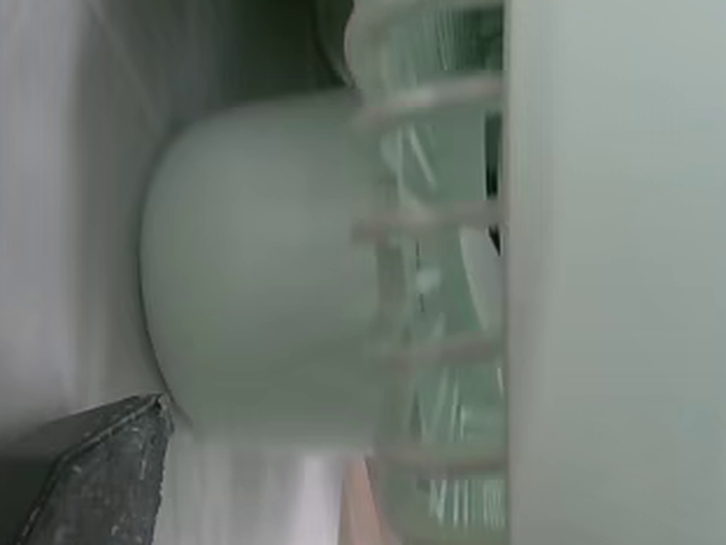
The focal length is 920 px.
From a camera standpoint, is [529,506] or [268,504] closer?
[529,506]

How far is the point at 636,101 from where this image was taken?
0.202 feet

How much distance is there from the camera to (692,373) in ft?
0.197

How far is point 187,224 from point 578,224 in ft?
0.228

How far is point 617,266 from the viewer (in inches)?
2.40

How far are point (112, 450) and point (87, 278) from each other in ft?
0.104

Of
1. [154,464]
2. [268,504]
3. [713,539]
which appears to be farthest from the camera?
[268,504]

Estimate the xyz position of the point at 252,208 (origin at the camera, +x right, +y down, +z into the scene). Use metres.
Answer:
(-0.014, -0.008, 0.118)

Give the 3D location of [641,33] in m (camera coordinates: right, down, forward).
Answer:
(0.019, -0.016, 0.062)

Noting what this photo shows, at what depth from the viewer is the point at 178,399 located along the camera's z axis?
0.423 feet

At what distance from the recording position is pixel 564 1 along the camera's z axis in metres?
0.064

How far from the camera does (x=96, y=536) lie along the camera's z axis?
0.078 m

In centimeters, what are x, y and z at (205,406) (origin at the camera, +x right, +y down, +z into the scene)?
(-2.2, 1.8, 12.7)

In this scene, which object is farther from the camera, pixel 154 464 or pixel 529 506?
pixel 154 464

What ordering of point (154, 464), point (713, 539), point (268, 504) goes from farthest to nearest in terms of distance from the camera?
point (268, 504) → point (154, 464) → point (713, 539)

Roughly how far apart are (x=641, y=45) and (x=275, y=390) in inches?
2.90

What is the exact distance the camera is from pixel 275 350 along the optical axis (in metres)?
0.119

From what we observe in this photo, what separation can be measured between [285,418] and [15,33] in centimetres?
5.7

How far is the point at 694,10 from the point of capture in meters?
0.062

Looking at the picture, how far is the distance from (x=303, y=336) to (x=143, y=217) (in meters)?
0.027

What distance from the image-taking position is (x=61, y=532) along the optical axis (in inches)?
2.81
